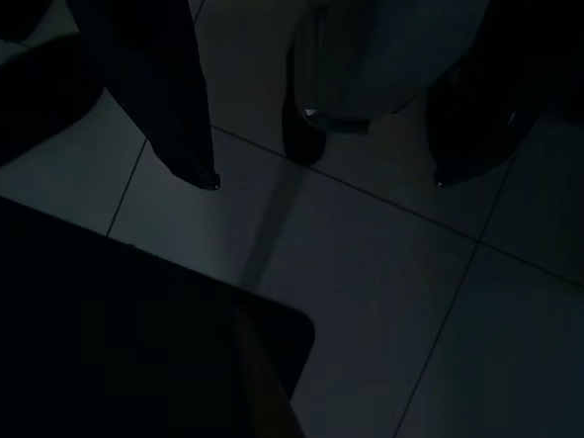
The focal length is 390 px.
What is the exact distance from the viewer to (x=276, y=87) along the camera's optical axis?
24.89 inches

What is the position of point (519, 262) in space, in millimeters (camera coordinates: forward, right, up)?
(683, 402, -77)

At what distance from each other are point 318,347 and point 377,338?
10.5 cm

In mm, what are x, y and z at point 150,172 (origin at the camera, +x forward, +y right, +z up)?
(631, -227, 74)

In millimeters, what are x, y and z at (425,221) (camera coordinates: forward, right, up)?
(664, 227, -5)

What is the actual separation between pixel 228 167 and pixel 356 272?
0.903 feet

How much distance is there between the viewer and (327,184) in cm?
64.9

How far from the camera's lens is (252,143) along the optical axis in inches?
25.06

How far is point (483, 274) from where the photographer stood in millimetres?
680

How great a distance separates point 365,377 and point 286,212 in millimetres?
326

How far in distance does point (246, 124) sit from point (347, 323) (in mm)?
376

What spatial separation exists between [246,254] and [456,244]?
36.0 cm

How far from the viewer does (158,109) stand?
3.19 inches

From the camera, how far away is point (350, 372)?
0.682m

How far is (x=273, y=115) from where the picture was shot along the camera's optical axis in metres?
0.637

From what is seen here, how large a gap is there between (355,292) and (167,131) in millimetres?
616

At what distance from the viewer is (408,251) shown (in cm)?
66.7

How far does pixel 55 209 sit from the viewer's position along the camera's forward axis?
0.623 m
